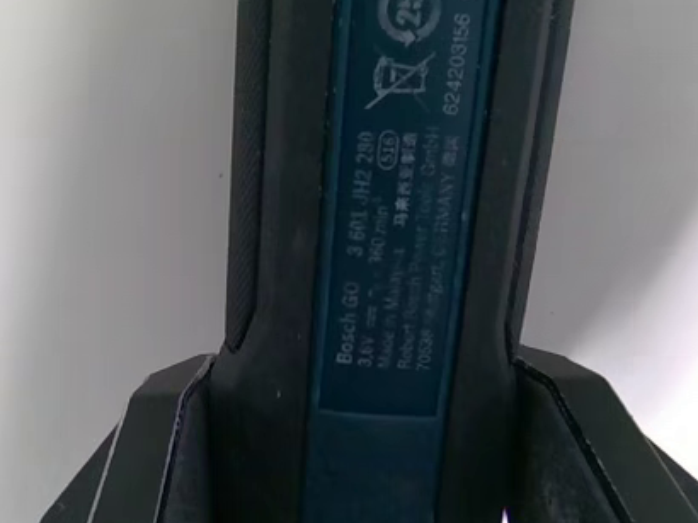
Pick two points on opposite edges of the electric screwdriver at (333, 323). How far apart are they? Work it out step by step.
Actual span ≈ 3.2 cm
Edge pixels: (228, 316), (513, 336)
Span in the image = sqrt((513 - 228)^2 + (336 - 316)^2) = 286 px
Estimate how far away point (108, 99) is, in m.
0.106
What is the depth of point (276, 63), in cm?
6.5
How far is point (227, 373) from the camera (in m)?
0.079
